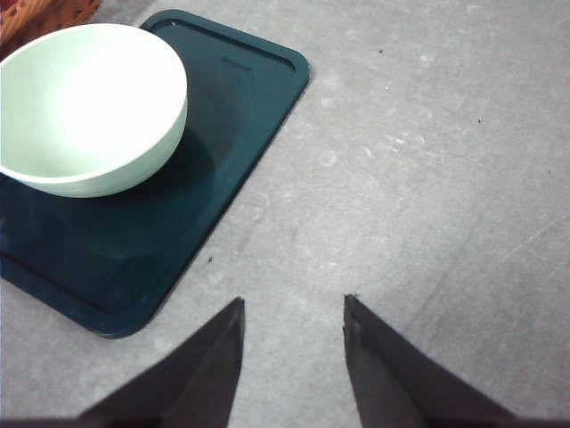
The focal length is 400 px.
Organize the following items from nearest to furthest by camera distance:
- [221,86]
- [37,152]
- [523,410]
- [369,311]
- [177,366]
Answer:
[177,366] < [369,311] < [523,410] < [37,152] < [221,86]

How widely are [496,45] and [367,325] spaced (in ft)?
1.181

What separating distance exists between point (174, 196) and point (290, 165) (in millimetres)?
89

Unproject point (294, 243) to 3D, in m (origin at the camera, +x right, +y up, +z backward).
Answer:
(0.001, -0.021, -0.277)

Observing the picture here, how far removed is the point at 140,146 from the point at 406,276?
0.215 meters

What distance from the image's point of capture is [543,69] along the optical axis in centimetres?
35.3

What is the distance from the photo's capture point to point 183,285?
264mm

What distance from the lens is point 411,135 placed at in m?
0.320

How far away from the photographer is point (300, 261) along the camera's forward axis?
271 millimetres

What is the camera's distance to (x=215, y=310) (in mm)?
256

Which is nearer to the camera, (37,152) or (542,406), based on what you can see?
(542,406)

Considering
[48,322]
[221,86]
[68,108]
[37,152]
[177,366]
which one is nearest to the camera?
[177,366]

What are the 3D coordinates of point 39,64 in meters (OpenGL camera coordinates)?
(-0.173, 0.101, -0.276)

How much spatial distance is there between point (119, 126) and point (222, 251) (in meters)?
0.129

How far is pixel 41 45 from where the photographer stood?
27.3cm

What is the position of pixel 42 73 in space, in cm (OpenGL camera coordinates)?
(-17.3, 9.6, -27.9)

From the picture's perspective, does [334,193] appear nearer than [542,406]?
No

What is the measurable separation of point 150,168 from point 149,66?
0.284 ft

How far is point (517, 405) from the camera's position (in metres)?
0.232

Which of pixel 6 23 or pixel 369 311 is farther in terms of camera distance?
pixel 6 23

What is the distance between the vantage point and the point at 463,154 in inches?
12.24

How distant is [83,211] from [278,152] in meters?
0.146

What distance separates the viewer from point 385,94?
339 millimetres
